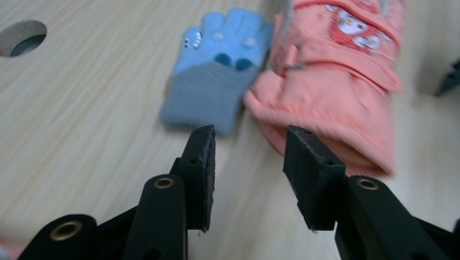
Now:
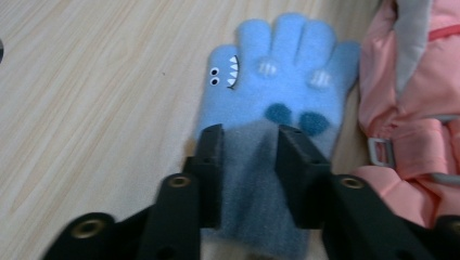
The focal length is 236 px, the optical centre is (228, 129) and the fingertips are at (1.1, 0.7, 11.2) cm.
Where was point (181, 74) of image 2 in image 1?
[166, 43]
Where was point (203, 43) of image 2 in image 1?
[181, 26]
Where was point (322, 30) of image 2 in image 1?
[255, 17]
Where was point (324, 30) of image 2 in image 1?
[257, 17]
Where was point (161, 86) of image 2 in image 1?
[152, 50]
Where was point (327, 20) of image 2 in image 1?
[261, 12]
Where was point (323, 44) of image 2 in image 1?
[255, 24]
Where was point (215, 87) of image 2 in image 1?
[186, 48]
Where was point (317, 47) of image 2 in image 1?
[250, 25]
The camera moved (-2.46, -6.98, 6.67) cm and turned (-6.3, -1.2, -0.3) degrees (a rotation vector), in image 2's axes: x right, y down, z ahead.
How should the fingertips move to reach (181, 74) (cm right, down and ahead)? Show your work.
In image 1: (166, 43)
Lens distortion: small
With the camera's turn undone = (166, 43) rotated by (6.3, 1.2, 0.3) degrees = (169, 12)
Disparity in y = 12 − 74 = -62 px
Pixels from centre = 12 − 129 = -117 px
Depth = (focal length × move down − pixels from centre × move ahead) ÷ disparity = (236 × (-6.98) − (-117) × 6.67) ÷ (-62) = (-1647.28 − (-780.39)) ÷ (-62) = -866.89 ÷ (-62) = 14.0 cm
Right of the camera = (x − centre x) × depth ÷ focal length = (181 − 228) × 14.0 ÷ 236 = -2.8 cm
Down from the camera = (y − centre y) × depth ÷ focal length = (74 − 129) × 14.0 ÷ 236 = -3.3 cm
Offset = (right, down, depth) − fingertips = (-2.8, -3.3, 14.0) − (1.1, 0.7, 11.2) = (-3.9, -4.0, 2.8) cm
Would closing now pinch that exact spot? no
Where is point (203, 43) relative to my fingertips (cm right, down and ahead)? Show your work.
In image 1: (181, 26)
Lens distortion: small
With the camera's turn undone = (181, 26) rotated by (6.3, 1.2, 0.3) degrees = (184, -6)
Disparity in y = -6 − 43 = -49 px
Pixels from centre = -6 − 129 = -135 px
Depth = (focal length × move down − pixels from centre × move ahead) ÷ disparity = (236 × (-6.98) − (-135) × 6.67) ÷ (-49) = (-1647.28 − (-900.45)) ÷ (-49) = -746.83 ÷ (-49) = 15.2 cm
Right of the camera = (x − centre x) × depth ÷ focal length = (203 − 228) × 15.2 ÷ 236 = -1.6 cm
Down from the camera = (y − centre y) × depth ÷ focal length = (43 − 129) × 15.2 ÷ 236 = -5.5 cm
Offset = (right, down, depth) − fingertips = (-1.6, -5.5, 15.2) − (1.1, 0.7, 11.2) = (-2.7, -6.2, 4.0) cm
Would closing now pinch that exact spot? no
